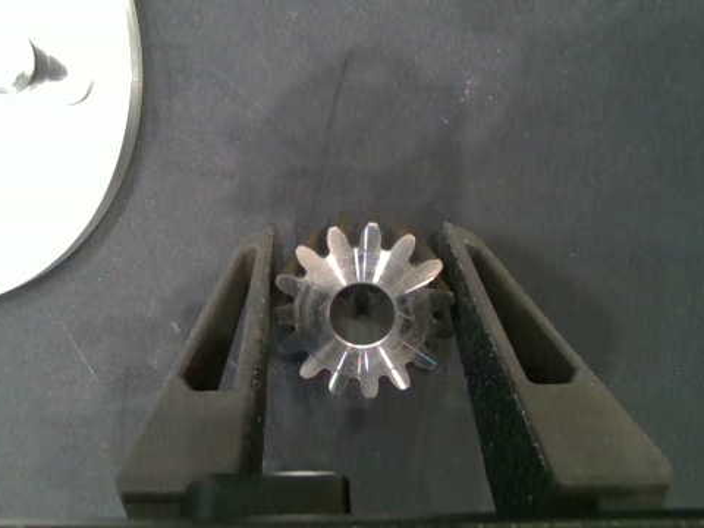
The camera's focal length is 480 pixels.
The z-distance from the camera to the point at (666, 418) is 14.2 cm.
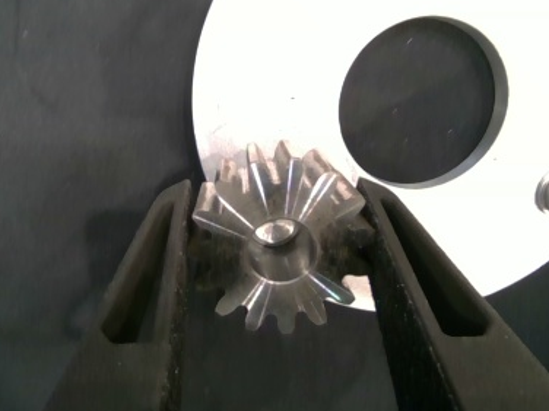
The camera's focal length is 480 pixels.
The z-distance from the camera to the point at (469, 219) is 15.6 cm.
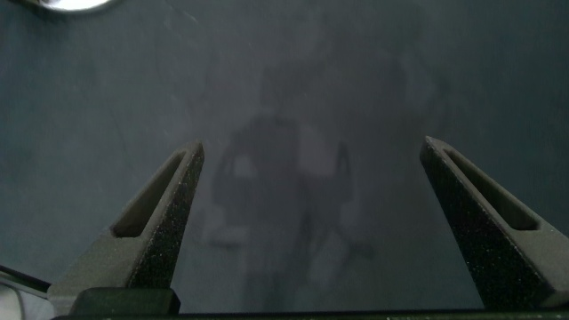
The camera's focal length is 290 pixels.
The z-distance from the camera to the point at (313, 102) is 26.4 cm.
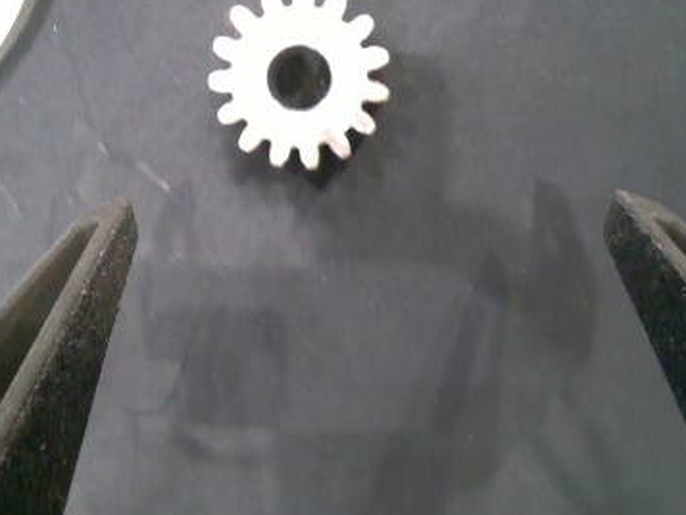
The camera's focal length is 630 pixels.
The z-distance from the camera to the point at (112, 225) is 11.1 cm.
